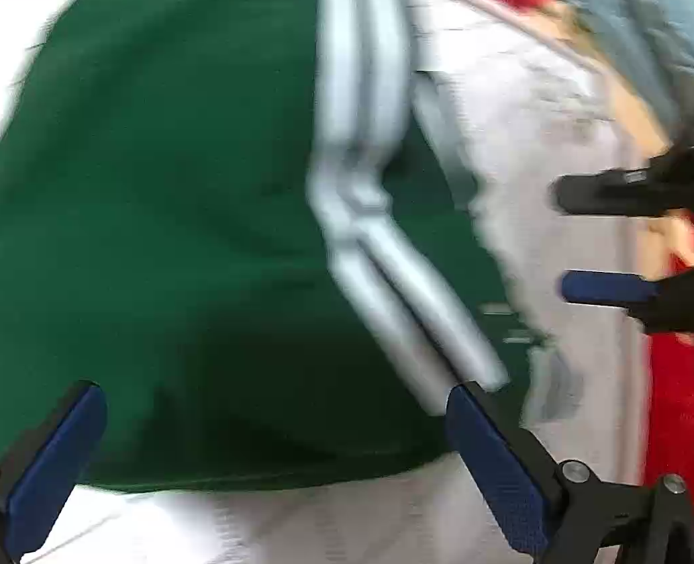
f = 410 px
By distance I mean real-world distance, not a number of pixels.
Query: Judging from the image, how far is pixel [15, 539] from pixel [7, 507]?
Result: About 0.7 cm
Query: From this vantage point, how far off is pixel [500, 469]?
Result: About 8.9 cm
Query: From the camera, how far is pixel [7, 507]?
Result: About 5.0 cm
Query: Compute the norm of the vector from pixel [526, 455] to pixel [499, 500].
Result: About 1.4 cm
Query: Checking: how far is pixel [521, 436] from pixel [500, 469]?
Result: About 0.9 cm
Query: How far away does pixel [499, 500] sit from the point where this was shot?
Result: About 8.6 cm
